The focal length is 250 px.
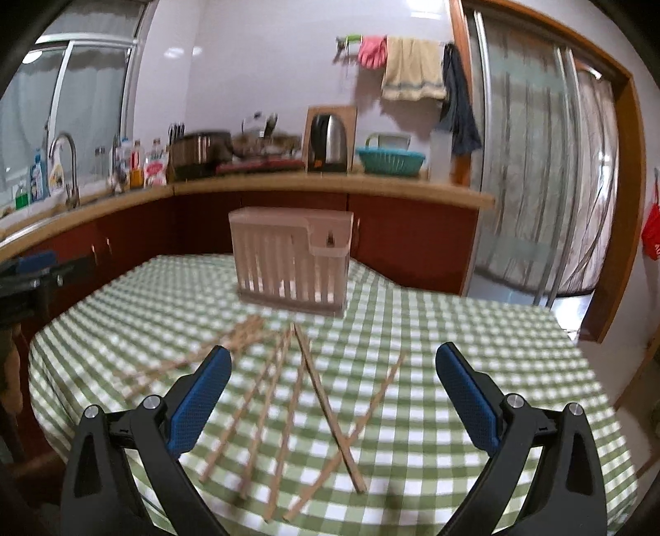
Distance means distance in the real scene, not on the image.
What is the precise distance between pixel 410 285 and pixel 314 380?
54.2cm

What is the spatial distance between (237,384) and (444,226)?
62.2 cm

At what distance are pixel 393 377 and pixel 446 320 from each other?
0.16 metres

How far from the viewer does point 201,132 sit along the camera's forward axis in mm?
857

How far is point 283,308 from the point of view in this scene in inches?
15.43

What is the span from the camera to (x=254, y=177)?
28.60 inches

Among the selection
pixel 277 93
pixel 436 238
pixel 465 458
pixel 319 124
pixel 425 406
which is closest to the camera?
pixel 465 458

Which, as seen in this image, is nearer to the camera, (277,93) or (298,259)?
(298,259)

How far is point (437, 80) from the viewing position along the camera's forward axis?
2.558 feet

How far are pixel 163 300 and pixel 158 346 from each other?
143 millimetres

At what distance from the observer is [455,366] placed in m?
0.09

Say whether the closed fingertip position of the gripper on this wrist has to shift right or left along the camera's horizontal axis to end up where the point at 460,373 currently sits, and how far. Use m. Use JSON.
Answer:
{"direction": "right", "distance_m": 0.051}

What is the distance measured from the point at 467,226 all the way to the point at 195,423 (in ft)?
2.35

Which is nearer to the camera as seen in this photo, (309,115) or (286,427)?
(286,427)

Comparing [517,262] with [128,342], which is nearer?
[128,342]

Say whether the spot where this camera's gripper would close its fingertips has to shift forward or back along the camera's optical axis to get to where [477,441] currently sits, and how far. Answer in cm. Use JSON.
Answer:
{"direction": "back", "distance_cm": 6.5}

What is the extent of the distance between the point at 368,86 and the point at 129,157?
4.131ft

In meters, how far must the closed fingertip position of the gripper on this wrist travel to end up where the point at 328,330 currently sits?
0.23

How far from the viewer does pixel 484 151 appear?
1.00m

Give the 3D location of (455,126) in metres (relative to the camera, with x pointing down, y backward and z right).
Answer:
(-0.659, -0.862, 0.536)

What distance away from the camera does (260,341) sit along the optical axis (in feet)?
1.06

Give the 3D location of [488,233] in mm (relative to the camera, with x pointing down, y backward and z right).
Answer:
(-265, -1270, 920)

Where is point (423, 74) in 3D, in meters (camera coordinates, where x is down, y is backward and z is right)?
(-0.895, -0.787, 0.401)

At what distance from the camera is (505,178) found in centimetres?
112.7

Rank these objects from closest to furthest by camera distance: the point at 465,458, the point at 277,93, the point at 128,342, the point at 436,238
1. the point at 465,458
2. the point at 128,342
3. the point at 436,238
4. the point at 277,93

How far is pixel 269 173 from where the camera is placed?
2.809 feet

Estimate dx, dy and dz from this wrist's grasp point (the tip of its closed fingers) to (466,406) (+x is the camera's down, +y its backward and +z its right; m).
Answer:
(0.013, 0.050, 0.051)
